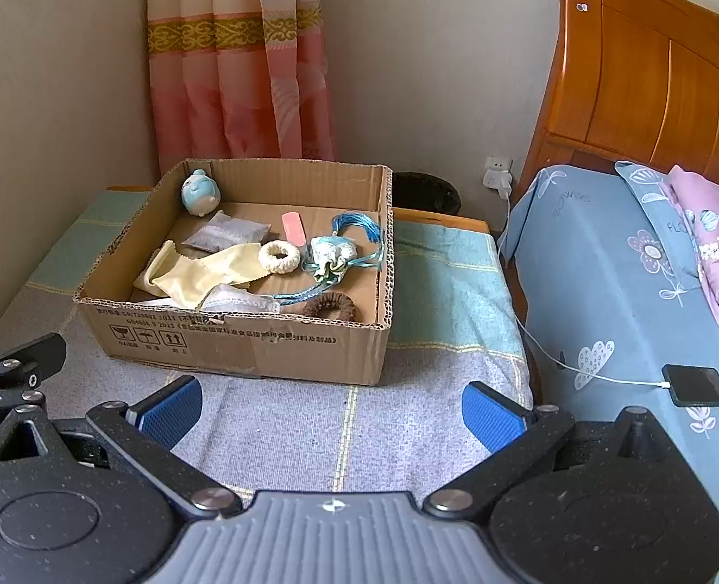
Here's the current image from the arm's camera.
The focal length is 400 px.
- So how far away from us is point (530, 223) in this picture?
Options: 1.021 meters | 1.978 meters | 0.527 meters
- 1.021 meters
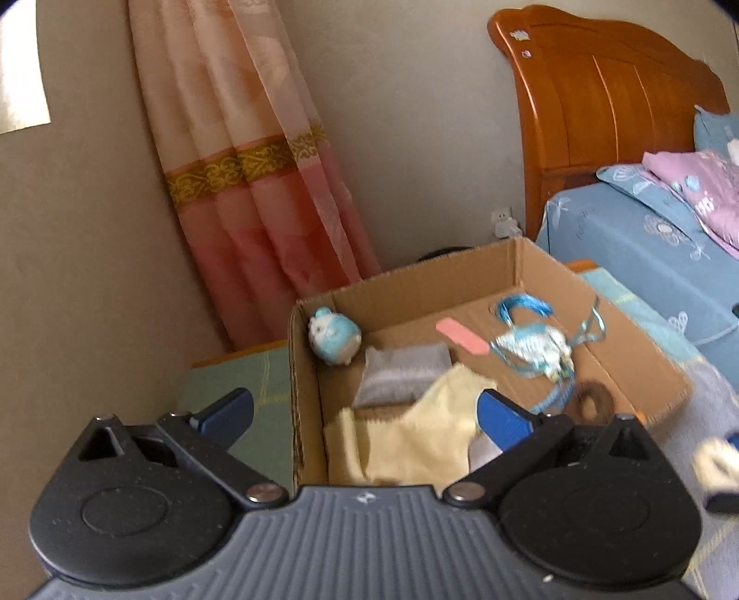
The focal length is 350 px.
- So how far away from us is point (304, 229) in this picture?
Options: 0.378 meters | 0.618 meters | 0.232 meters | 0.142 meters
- 0.618 meters
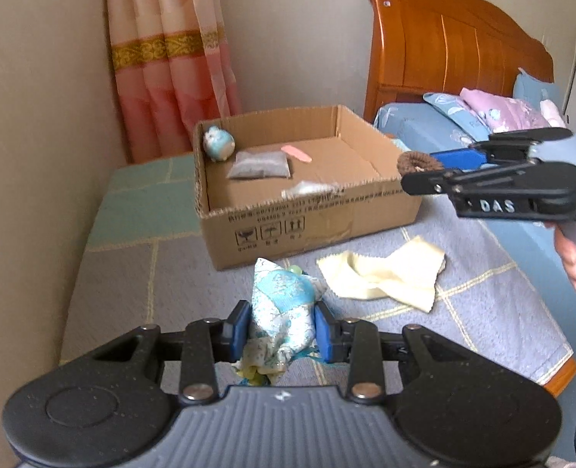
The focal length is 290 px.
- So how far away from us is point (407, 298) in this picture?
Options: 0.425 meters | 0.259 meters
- 0.259 meters
